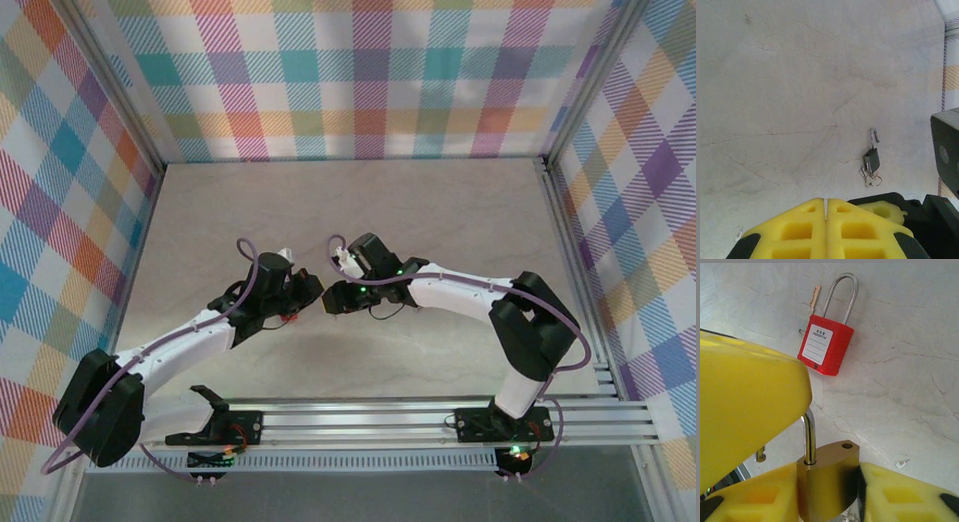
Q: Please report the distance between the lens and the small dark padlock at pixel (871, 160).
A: 31.9 centimetres
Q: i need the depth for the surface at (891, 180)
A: 39.0 centimetres
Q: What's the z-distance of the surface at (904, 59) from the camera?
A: 44.1 centimetres
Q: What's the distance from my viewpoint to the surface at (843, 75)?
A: 28.7 centimetres
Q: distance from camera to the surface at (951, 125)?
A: 9.5 centimetres
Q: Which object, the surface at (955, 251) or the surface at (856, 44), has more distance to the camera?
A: The surface at (856, 44)
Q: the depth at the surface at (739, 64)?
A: 17.8 centimetres
